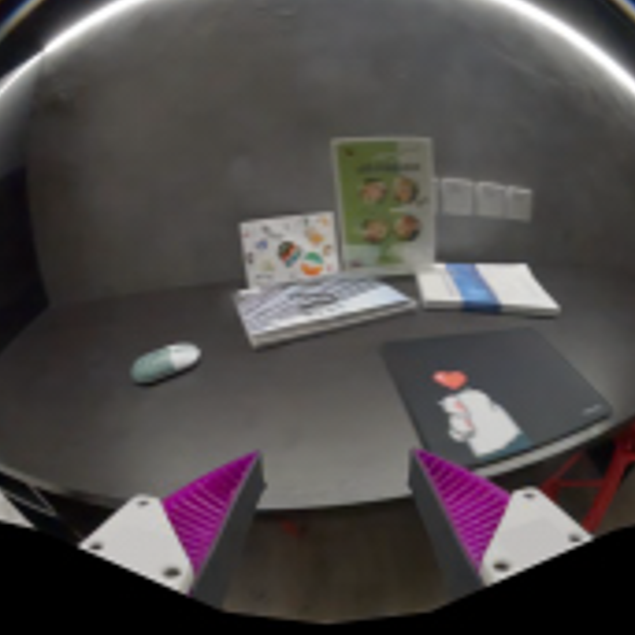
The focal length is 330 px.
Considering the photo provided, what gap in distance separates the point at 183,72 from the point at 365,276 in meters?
0.677

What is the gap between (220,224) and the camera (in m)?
0.725

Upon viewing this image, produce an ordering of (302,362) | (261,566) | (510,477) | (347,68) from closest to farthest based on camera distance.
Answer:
(510,477) → (302,362) → (347,68) → (261,566)

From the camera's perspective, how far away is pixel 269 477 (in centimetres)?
28.0

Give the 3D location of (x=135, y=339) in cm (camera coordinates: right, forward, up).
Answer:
(-34.2, 54.1, -3.9)

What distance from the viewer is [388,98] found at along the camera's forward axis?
615mm

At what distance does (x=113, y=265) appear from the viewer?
739mm

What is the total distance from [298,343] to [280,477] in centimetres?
24.7

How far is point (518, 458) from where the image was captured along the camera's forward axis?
10.53 inches

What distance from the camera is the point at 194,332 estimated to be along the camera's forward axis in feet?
1.816

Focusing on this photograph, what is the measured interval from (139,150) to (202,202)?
228 millimetres

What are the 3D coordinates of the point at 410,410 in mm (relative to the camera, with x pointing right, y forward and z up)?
(106, 352, -106)

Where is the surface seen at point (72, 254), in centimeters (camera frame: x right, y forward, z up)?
(-69.7, 71.0, 18.6)

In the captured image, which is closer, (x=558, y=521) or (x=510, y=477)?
(x=558, y=521)

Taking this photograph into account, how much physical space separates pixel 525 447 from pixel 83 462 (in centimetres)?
50.1

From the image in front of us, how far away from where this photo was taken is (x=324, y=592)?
2.859 feet

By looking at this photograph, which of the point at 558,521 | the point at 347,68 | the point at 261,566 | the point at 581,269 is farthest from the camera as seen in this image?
the point at 261,566

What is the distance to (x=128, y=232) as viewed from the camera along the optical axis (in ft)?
2.321

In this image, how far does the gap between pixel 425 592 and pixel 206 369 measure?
3.787 feet

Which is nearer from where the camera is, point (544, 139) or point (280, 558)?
point (544, 139)

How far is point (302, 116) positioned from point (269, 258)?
336 millimetres

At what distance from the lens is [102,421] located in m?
0.342

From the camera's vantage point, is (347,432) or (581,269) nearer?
(347,432)
